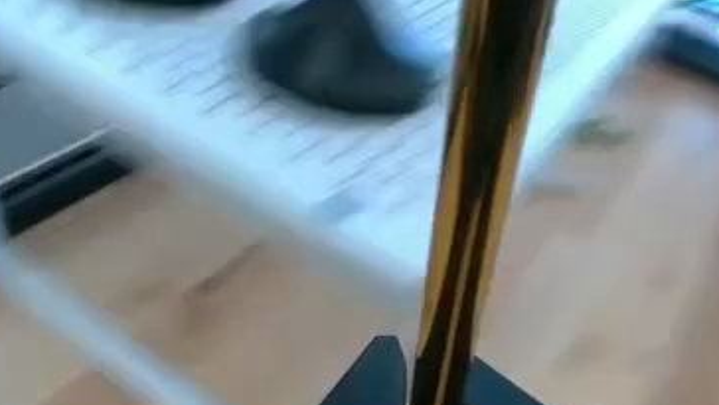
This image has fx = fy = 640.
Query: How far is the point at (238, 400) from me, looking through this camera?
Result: ~28.6 cm.
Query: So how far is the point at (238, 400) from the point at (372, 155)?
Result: ~15.8 cm.
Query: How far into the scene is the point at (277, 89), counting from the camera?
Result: ~20.0 cm.
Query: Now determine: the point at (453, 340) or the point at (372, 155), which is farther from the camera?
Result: The point at (372, 155).
